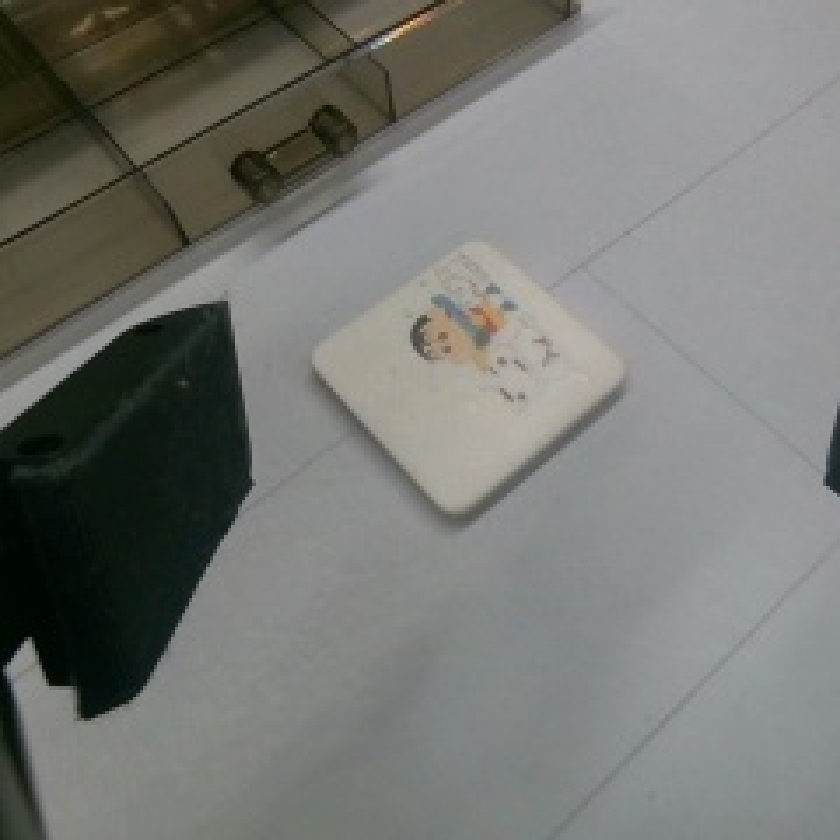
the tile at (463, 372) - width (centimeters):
5.6
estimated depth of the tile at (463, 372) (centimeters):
18.1
